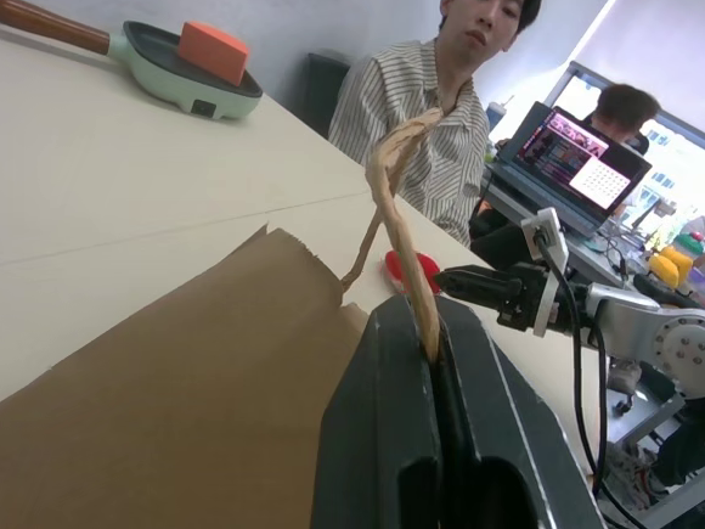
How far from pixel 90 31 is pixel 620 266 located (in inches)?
49.33

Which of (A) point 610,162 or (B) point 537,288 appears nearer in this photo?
(B) point 537,288

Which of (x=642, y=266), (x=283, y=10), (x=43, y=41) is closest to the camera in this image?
(x=43, y=41)

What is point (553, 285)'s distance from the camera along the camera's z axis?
411mm

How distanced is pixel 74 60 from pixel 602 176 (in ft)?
4.34

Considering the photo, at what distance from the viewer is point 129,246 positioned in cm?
36.5

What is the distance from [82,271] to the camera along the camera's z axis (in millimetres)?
322

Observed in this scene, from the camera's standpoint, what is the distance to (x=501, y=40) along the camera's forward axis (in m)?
1.00

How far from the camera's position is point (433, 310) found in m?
0.07

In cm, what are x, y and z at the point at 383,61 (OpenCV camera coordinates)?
(6.4, -42.6, 100.4)

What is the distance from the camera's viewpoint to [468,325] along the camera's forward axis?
0.07 m

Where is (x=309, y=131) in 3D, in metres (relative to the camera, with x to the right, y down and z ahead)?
(-0.073, -0.221, 0.802)

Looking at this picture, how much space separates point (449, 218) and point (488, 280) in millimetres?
760

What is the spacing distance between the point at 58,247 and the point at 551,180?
141.5 centimetres

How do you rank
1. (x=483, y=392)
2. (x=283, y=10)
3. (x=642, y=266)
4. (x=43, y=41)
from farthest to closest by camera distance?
(x=642, y=266)
(x=283, y=10)
(x=43, y=41)
(x=483, y=392)

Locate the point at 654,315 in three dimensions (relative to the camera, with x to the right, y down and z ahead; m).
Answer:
(0.250, 0.042, 0.387)

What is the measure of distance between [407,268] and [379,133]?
0.99 meters

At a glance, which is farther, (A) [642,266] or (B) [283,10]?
(A) [642,266]

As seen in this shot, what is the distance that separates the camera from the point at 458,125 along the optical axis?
1.11 meters

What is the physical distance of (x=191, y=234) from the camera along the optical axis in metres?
0.41

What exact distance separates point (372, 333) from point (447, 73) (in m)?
1.10

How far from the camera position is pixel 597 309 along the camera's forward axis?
1.340 ft

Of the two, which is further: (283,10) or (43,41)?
(283,10)
